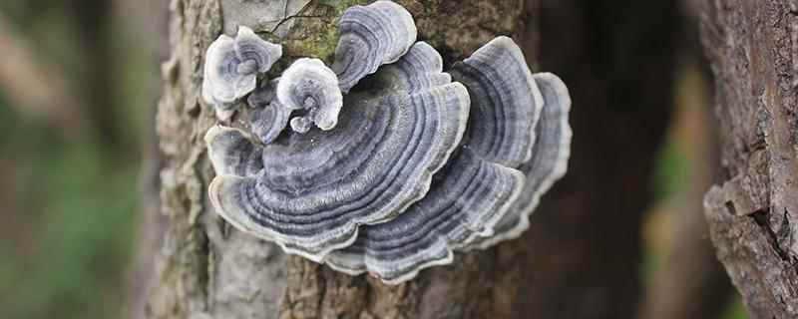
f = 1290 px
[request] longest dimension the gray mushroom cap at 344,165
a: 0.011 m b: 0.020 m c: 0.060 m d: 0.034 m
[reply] c: 0.060 m
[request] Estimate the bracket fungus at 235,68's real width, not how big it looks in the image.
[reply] 0.019 m
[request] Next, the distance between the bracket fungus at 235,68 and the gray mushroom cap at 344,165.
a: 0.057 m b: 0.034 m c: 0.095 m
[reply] b: 0.034 m
